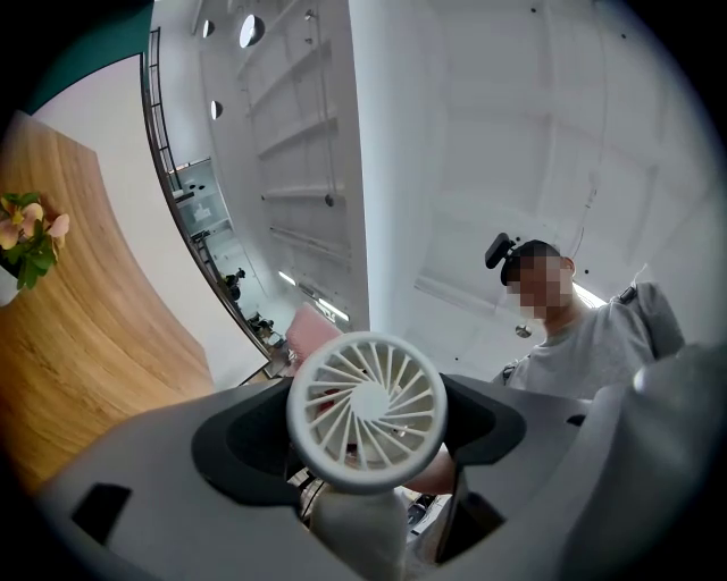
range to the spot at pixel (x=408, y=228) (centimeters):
207
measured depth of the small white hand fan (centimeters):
7
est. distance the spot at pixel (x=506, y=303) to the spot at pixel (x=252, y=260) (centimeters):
705
